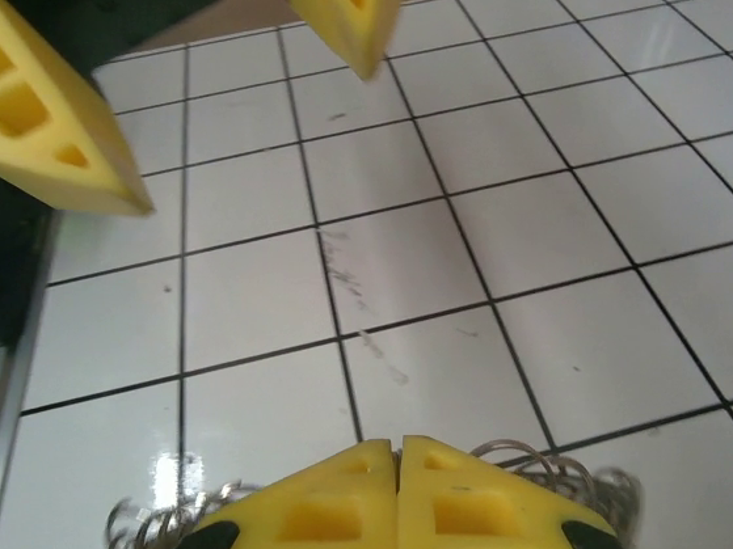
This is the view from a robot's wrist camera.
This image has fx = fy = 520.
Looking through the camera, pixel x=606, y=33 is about fifty centimetres away.
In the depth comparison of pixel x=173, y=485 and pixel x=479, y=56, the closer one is pixel x=173, y=485.
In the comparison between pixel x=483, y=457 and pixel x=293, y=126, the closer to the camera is pixel x=483, y=457.
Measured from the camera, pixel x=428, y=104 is forty-six centimetres away.
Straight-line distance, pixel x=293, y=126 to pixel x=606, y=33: thirty-two centimetres.
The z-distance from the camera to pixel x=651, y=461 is twenty-six centimetres.
